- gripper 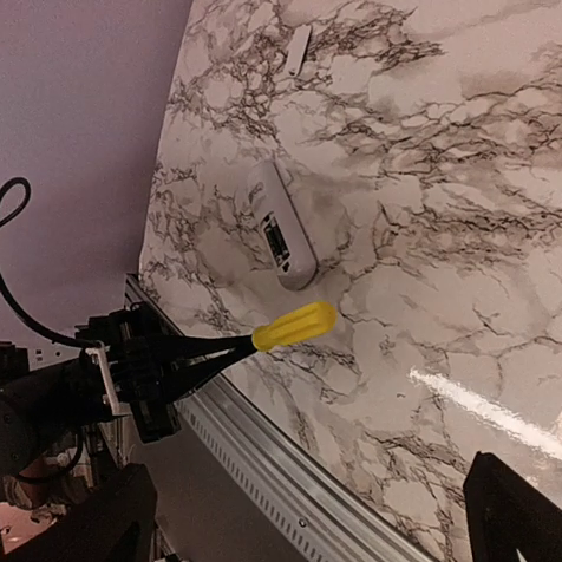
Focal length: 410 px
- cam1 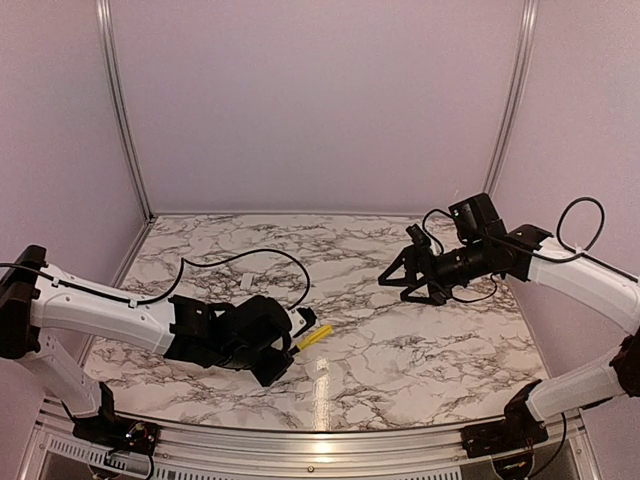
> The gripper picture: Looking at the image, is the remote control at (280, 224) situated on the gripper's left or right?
left
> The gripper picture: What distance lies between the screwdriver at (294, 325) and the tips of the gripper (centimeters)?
15.6 centimeters
